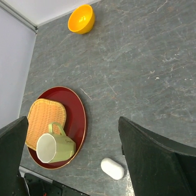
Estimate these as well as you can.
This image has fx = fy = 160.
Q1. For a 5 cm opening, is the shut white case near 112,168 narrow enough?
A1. yes

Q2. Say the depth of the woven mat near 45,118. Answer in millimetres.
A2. 636 mm

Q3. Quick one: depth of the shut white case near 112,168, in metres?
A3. 0.423 m

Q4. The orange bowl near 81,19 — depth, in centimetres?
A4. 62.9 cm

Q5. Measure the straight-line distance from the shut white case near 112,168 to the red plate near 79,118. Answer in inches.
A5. 7.5 in

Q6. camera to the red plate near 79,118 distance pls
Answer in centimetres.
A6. 54.9 cm

